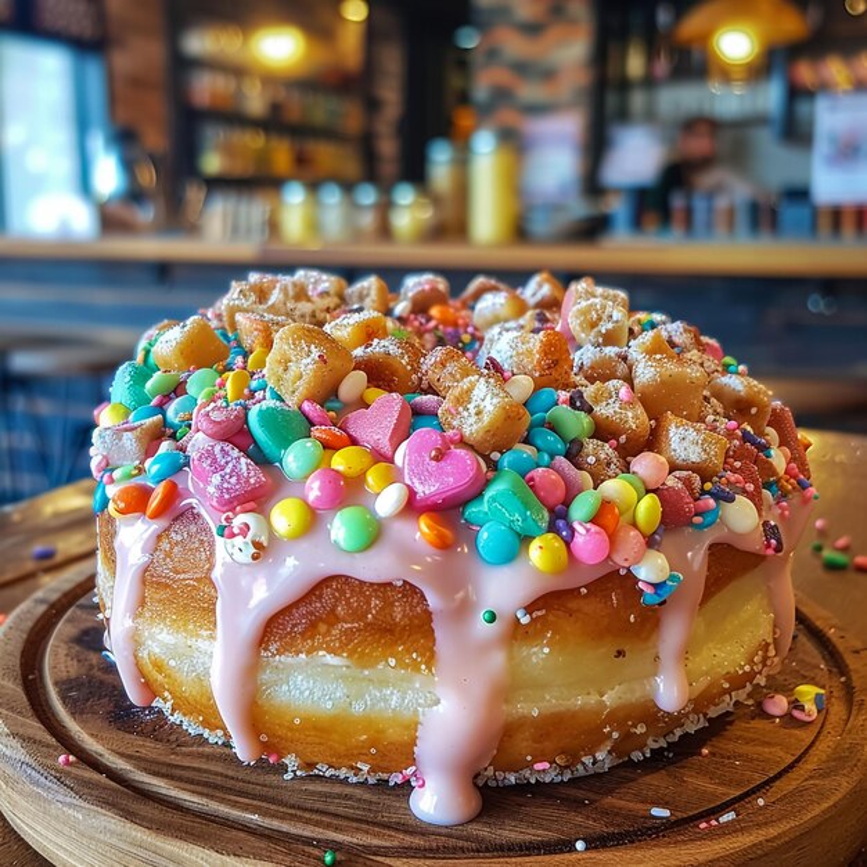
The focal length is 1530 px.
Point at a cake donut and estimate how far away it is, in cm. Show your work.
Location: (441, 531)
Endpoints: (97, 520), (795, 542)
Size in the image = √((795 - 97)² + (542 - 520)²) = 698 px
Real size ≈ 15.6 cm
Distance = focal length · real size / size in the image = 1530 · 15.6 / 698 = 34.2 cm
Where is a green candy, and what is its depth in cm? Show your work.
Location: (515, 504)
Endpoints: (490, 479), (543, 532)
Size in the image = √((543 - 490)² + (532 - 479)²) = 75 px
Real size ≈ 1.6 cm
Distance = focal length · real size / size in the image = 1530 · 1.6 / 75 = 32.6 cm
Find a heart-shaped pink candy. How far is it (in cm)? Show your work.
Location: (439, 472)
Endpoints: (407, 442), (471, 499)
Size in the image = √((471 - 407)² + (499 - 442)²) = 86 px
Real size ≈ 1.8 cm
Distance = focal length · real size / size in the image = 1530 · 1.8 / 86 = 32.0 cm
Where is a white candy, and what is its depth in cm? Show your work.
Location: (248, 542)
Endpoints: (238, 561), (258, 514)
Size in the image = √((258 - 238)² + (561 - 514)²) = 51 px
Real size ≈ 1.1 cm
Distance = focal length · real size / size in the image = 1530 · 1.1 / 51 = 33.0 cm
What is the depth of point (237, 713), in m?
0.34
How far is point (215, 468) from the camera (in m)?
0.33
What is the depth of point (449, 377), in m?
0.35
